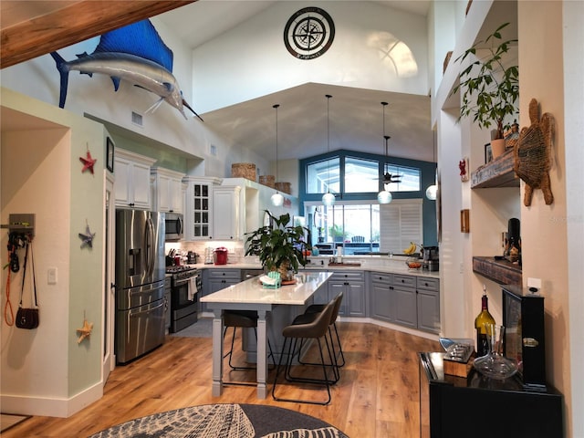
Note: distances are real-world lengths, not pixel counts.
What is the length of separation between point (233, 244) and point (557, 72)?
628 centimetres

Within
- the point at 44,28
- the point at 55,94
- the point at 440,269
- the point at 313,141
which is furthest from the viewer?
the point at 313,141

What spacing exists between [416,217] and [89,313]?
918 cm

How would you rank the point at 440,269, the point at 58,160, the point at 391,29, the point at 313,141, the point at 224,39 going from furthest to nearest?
1. the point at 313,141
2. the point at 224,39
3. the point at 391,29
4. the point at 440,269
5. the point at 58,160

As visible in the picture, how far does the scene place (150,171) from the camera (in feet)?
17.9

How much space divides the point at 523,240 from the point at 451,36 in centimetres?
400

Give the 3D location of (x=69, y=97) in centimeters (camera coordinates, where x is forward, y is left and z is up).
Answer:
(399, 239, 131)

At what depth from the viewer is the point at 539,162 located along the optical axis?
1.39 meters

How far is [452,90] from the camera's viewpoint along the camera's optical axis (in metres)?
3.60

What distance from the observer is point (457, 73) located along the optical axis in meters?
3.30

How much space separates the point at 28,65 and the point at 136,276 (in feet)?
7.64

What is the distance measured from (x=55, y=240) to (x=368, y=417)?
2.84 meters

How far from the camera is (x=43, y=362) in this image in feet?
9.70

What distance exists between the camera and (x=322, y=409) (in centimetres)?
301

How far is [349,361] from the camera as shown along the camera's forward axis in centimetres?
416

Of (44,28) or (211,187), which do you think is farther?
(211,187)

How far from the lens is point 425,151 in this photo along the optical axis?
9.51 meters

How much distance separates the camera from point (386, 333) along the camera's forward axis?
530cm

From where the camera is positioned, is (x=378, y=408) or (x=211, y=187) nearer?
(x=378, y=408)

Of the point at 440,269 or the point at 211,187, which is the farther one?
the point at 211,187

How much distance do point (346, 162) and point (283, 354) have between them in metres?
8.29

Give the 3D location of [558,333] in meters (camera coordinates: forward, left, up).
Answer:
(1.32, -0.95, -0.41)

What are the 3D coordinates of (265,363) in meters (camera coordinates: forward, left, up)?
(3.24, 0.23, -1.26)
